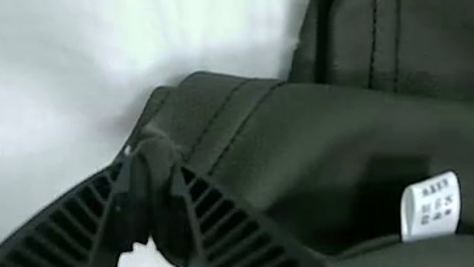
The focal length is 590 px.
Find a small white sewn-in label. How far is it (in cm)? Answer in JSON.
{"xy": [431, 206], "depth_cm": 14.7}
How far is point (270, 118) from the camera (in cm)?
14.3
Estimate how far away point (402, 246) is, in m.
0.152
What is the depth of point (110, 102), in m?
0.153
